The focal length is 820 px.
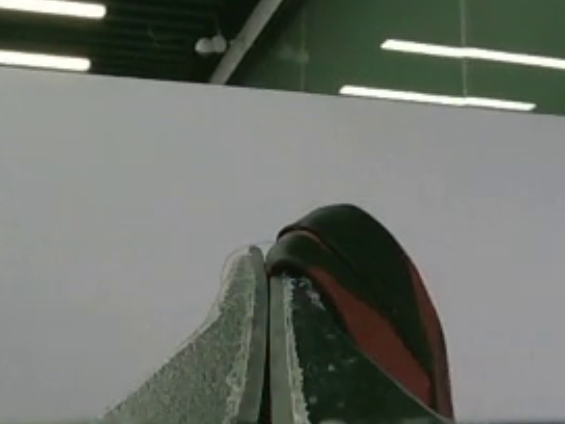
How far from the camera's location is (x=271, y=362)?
3.98 inches

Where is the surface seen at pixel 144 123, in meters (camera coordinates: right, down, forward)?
(-0.116, -0.075, 0.680)

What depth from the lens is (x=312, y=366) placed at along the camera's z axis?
0.094 meters

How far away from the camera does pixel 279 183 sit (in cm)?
70.6

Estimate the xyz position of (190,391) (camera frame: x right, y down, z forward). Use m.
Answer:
(-0.010, 0.019, 0.088)

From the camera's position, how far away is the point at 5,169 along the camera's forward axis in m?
0.647

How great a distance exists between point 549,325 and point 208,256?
12.81 inches

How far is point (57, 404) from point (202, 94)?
278mm

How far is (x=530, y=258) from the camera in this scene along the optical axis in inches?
30.02

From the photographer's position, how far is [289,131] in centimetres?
71.4

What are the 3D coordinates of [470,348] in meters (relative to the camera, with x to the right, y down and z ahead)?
(0.168, 0.121, 0.734)

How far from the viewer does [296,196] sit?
2.324 ft

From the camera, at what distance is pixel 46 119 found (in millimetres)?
660

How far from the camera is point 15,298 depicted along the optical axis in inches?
25.16
